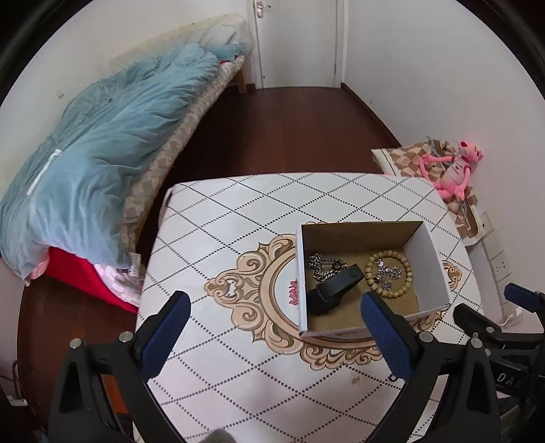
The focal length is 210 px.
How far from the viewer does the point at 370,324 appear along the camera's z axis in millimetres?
94

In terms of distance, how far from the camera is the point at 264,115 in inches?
58.45

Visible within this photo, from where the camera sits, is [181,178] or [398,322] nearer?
[398,322]

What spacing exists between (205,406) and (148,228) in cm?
48.3

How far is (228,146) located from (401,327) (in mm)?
1361

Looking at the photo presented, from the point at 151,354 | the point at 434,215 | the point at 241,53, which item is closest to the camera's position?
the point at 151,354

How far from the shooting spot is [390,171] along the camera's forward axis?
2.348ft

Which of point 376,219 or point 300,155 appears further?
point 300,155

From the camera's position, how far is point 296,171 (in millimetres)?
1078

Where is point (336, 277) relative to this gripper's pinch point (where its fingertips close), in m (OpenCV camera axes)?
(0.068, 0.015, 0.090)

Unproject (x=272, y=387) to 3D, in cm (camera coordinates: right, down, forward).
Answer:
(-0.2, 18.5, 19.9)

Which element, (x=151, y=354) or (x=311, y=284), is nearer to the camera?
(x=151, y=354)

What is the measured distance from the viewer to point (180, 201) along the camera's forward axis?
1.225 feet

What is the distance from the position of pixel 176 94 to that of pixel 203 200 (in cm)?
48.7

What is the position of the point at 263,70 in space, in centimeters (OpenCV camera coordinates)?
(-11.3, -170.1, 171.9)

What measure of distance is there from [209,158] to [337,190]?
3.415 feet

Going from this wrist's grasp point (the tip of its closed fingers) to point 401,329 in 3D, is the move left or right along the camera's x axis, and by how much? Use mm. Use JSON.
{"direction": "right", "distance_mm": 55}

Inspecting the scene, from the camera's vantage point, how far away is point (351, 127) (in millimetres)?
1337

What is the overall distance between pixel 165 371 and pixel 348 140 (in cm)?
145.0

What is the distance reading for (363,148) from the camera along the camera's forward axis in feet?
3.909

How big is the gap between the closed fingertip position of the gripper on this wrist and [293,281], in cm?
15.2

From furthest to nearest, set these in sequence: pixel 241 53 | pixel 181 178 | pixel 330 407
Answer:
pixel 241 53
pixel 181 178
pixel 330 407

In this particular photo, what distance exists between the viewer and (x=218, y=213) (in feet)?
1.148

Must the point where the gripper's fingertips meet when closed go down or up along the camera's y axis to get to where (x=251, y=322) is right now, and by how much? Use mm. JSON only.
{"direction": "down", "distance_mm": 81}

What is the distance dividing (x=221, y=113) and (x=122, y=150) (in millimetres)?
1507

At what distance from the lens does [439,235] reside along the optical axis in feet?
0.970

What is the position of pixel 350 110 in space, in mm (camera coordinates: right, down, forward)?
(666, -1054, 1514)
